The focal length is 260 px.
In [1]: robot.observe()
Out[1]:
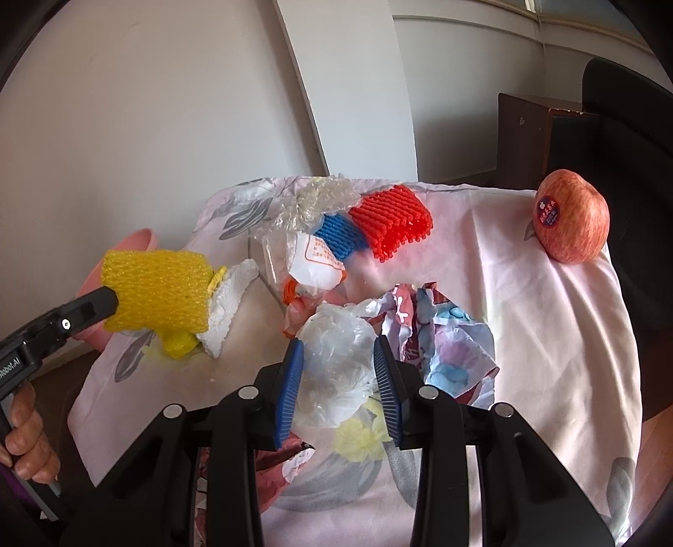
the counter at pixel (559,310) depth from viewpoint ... 14.2 centimeters
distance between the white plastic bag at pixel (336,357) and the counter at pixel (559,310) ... 17.0 centimeters
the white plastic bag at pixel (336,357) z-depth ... 11.7 centimeters
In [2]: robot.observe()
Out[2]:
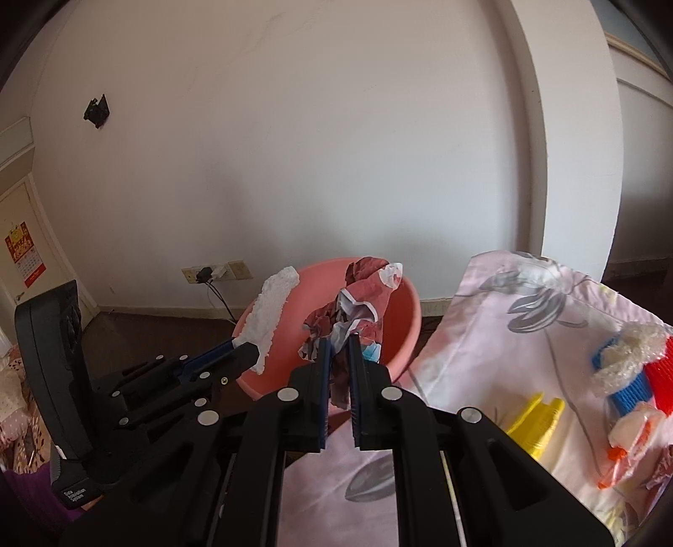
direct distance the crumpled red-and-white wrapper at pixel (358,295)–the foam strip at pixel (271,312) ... 10.4 centimeters
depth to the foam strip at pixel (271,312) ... 21.5 centimeters
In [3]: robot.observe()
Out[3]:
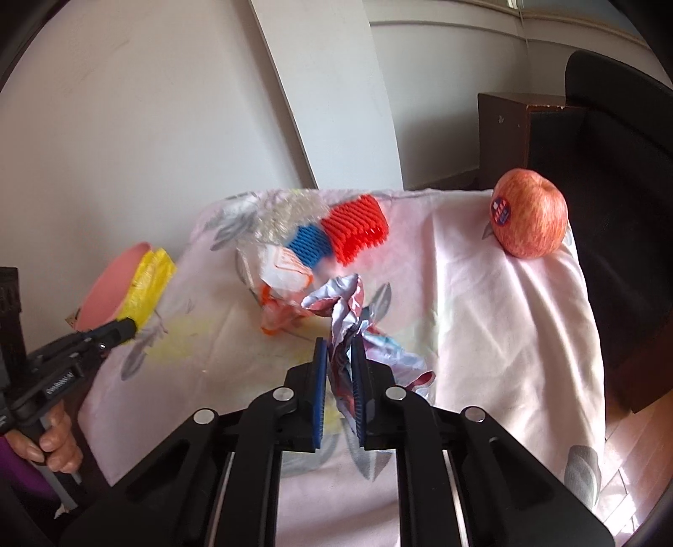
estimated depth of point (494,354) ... 15.6 centimeters
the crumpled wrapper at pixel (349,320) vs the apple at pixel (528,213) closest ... The crumpled wrapper
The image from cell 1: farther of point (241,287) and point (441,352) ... Point (241,287)
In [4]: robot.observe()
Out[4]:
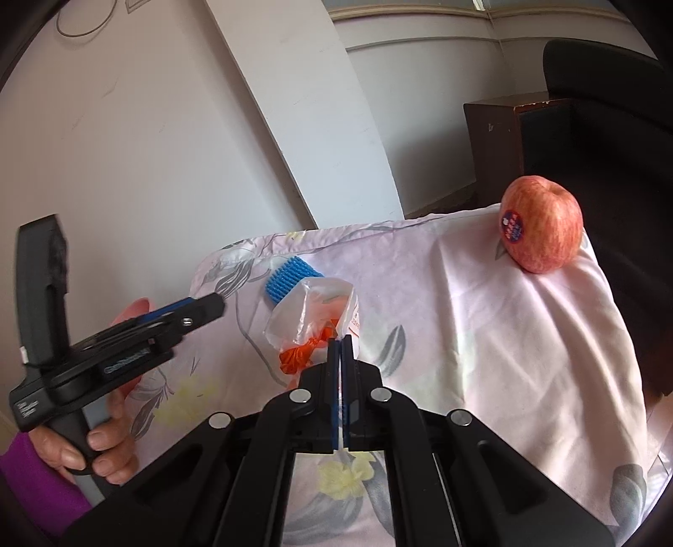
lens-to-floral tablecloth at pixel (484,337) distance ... 16.2 centimeters
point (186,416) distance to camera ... 19.8 centimeters
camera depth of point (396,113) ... 84.4 centimeters
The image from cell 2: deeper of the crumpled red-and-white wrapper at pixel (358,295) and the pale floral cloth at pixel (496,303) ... The pale floral cloth
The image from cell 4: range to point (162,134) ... 53.2 centimeters
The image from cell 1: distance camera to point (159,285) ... 13.5 centimeters
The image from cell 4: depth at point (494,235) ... 21.6 centimeters
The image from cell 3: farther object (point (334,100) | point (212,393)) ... Point (334,100)
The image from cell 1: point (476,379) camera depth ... 11.8 centimeters
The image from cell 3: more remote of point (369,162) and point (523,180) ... Point (369,162)
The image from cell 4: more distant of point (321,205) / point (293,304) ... Point (321,205)
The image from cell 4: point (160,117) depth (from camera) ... 50.0 centimeters
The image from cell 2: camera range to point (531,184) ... 51.2 centimeters
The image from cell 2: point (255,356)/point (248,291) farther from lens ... Point (248,291)
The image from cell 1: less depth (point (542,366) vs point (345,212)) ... Point (542,366)
